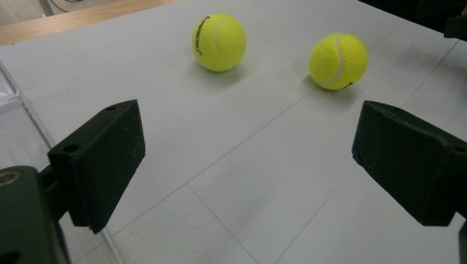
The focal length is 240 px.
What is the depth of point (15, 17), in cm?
153.0
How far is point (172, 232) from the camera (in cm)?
17.1
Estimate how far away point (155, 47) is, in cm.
32.6
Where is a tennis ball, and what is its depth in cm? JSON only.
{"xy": [219, 35], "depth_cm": 26.0}
